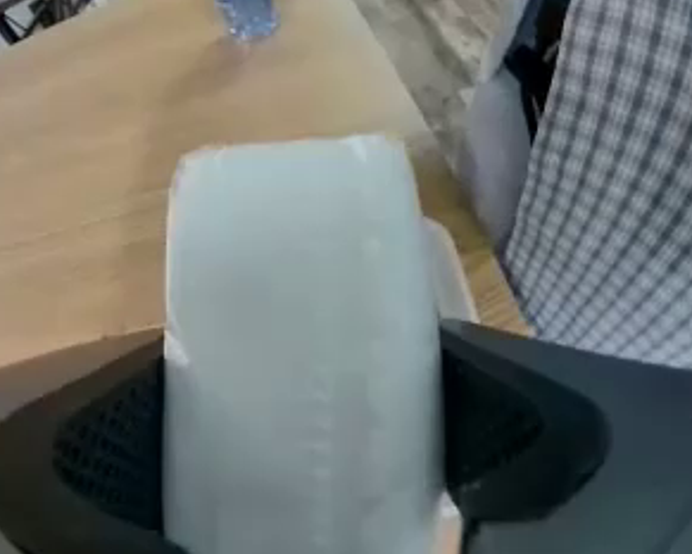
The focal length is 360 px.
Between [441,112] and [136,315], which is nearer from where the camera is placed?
[136,315]

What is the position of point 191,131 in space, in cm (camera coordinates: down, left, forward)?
(-12.9, 14.5, 29.5)

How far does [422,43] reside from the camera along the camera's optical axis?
1.148 metres

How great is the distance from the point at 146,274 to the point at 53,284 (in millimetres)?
94

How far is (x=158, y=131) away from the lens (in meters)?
0.299

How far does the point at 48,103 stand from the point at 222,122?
0.284 meters

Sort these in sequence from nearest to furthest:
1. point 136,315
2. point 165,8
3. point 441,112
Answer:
point 136,315, point 165,8, point 441,112

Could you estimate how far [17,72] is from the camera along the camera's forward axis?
37.8 centimetres

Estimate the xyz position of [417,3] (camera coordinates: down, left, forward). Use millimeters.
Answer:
(-1138, -344, 1224)

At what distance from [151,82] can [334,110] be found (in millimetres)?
228

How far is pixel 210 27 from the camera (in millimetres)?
352

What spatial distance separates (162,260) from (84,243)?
0.278ft

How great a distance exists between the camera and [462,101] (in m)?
1.062

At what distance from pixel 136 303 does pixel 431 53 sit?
4.283ft

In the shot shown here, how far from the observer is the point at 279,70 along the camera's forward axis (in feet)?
1.026

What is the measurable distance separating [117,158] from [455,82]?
1.138 meters

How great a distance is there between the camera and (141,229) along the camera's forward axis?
265 millimetres

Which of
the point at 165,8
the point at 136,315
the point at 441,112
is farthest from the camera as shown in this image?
the point at 441,112

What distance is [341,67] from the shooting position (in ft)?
0.998

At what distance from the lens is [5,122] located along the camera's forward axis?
1.092 ft

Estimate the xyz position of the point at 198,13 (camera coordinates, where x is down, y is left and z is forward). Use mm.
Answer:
(-348, 202, 368)
